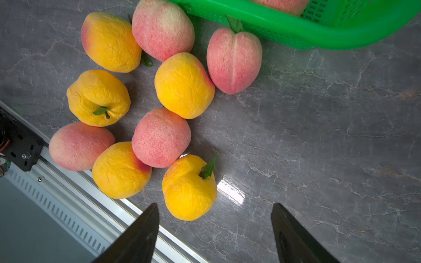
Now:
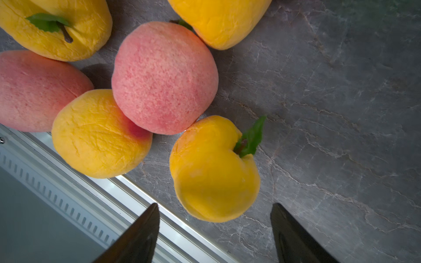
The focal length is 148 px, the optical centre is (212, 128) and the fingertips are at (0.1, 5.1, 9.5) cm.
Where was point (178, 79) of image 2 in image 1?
[166, 139]
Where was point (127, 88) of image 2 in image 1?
[141, 145]
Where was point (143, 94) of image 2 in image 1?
[149, 147]
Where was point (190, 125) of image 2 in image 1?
[174, 161]
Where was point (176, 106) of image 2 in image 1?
[165, 152]
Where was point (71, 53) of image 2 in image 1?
[106, 122]
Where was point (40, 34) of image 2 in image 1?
[94, 116]
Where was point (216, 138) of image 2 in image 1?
[187, 167]
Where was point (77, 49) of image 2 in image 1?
[110, 120]
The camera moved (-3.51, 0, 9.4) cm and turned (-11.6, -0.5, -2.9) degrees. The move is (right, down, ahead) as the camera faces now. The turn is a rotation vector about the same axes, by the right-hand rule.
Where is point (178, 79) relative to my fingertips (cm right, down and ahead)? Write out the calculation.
Match in image 1: (166, 139)
Lens distortion: small, but non-square pixels can throw off triangulation
Depth ~ 9.9 cm
Right of the camera ~ -2.3 cm
Down from the camera ~ -3.1 cm
From the fingertips = (right, down, depth) - fingertips = (-2.3, -3.1, 9.9) - (0.1, 5.1, 9.5) = (-2.4, -8.2, 0.4) cm
Would the fingertips close on that exact spot? no
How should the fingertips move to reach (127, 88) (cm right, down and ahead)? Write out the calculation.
Match in image 1: (141, 145)
Lens distortion: small, but non-square pixels can throw off triangulation
Depth ~ 9.8 cm
Right of the camera ~ -5.7 cm
Down from the camera ~ -2.5 cm
From the fingertips = (right, down, depth) - fingertips = (-5.7, -2.5, 9.8) - (0.1, 5.1, 9.5) = (-5.8, -7.6, 0.3) cm
Would the fingertips close on that exact spot? no
